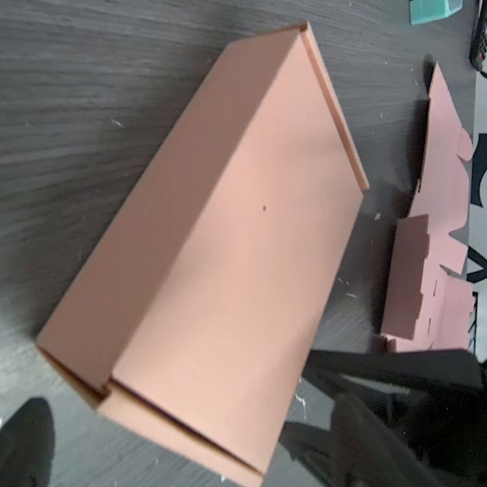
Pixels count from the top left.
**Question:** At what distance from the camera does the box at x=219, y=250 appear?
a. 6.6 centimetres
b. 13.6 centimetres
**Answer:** b

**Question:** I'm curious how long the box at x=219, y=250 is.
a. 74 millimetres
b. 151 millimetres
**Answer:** b

